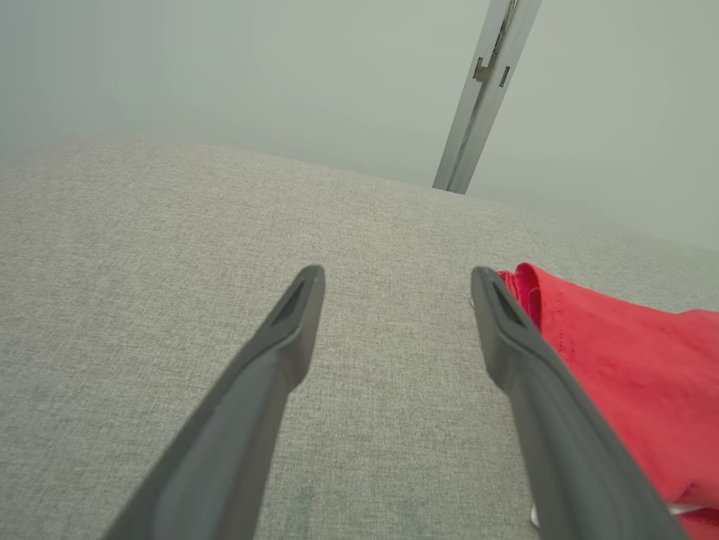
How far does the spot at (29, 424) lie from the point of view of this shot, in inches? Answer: 6.5 in.
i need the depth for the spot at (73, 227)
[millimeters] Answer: 267 mm.
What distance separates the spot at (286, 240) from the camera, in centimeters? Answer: 29.2 cm.
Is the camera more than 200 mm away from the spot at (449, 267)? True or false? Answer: True.
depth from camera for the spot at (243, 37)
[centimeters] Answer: 59.7 cm.
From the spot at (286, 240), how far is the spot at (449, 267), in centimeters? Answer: 13.5 cm.
